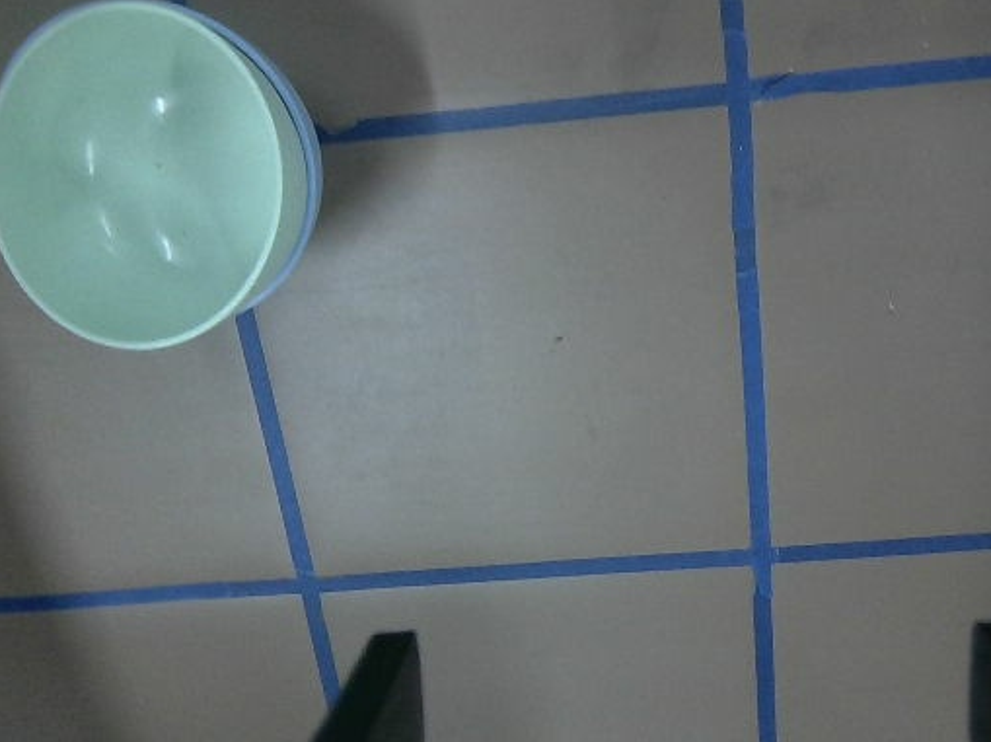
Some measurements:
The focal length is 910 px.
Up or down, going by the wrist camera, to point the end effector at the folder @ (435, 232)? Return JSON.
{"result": null}
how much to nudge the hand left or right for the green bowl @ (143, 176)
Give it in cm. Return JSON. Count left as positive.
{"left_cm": 23.0}
